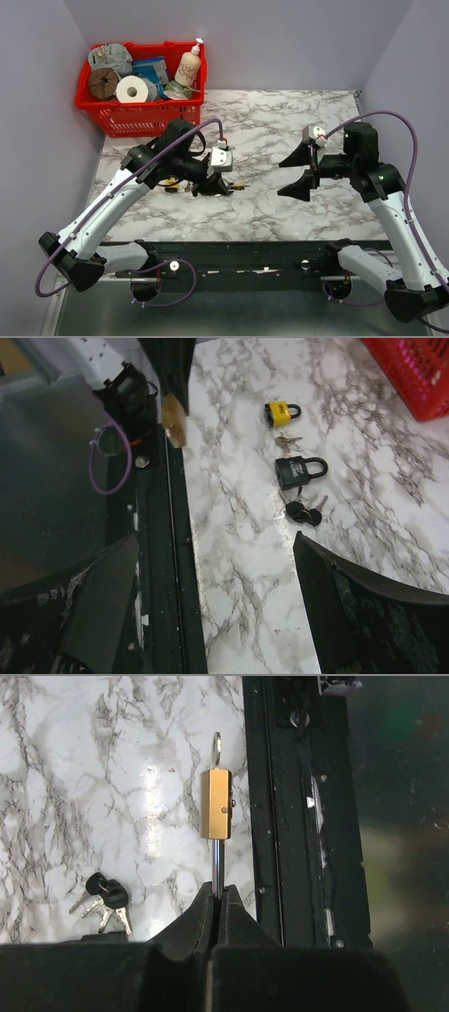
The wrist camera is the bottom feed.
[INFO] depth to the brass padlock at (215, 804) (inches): 5
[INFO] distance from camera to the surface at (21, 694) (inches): 17
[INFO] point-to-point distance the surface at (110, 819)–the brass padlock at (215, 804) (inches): 13
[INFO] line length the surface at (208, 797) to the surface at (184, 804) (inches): 12
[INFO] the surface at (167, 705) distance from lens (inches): 18
